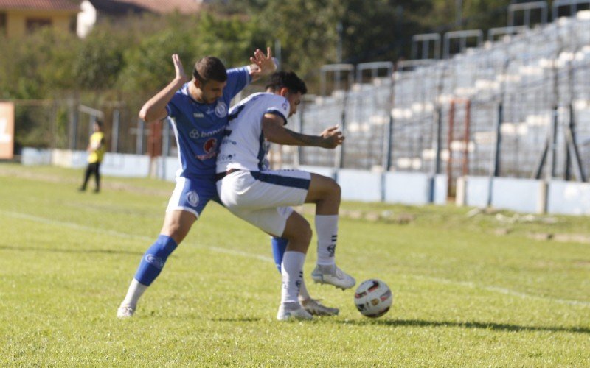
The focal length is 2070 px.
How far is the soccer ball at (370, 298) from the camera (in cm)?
1552.3
